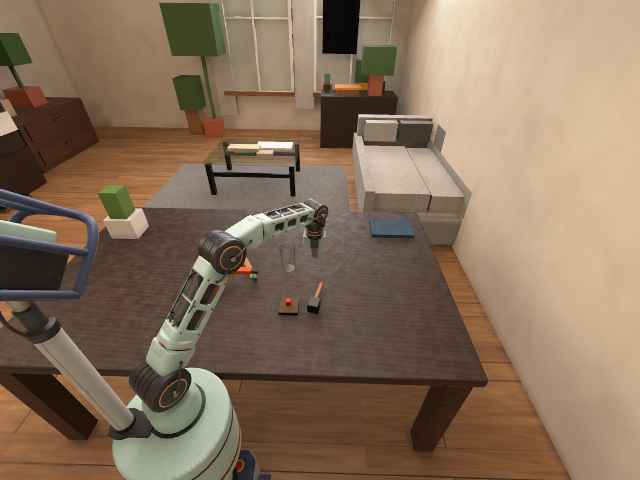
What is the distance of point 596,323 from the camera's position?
4.686ft

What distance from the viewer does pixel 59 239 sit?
309.6cm

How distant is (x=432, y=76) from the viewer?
3753 mm

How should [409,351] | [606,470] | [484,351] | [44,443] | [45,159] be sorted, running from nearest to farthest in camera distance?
[409,351] → [606,470] → [44,443] → [484,351] → [45,159]

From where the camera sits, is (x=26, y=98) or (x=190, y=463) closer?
(x=190, y=463)

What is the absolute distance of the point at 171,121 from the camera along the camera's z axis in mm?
5938

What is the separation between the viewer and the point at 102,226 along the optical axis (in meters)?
3.29

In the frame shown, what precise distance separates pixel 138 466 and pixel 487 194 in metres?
2.62

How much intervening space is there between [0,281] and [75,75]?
275.62 inches

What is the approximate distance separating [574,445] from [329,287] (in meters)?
1.48

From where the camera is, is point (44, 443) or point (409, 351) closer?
point (409, 351)

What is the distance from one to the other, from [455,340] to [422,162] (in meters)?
2.57

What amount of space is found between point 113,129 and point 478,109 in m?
6.38

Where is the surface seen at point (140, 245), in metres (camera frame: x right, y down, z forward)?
(-1.059, 0.032, 1.786)

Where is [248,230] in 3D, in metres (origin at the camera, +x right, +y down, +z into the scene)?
(-0.207, -0.027, 0.875)

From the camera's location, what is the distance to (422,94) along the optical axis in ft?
13.56

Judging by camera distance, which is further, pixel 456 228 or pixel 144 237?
pixel 456 228

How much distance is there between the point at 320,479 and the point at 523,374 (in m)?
1.40

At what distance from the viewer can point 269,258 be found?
5.594 feet

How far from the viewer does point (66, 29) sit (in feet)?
16.63

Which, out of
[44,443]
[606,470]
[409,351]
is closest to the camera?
[409,351]

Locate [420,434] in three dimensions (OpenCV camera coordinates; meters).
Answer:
(0.511, 0.989, 1.540)

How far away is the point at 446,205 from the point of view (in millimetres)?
2862
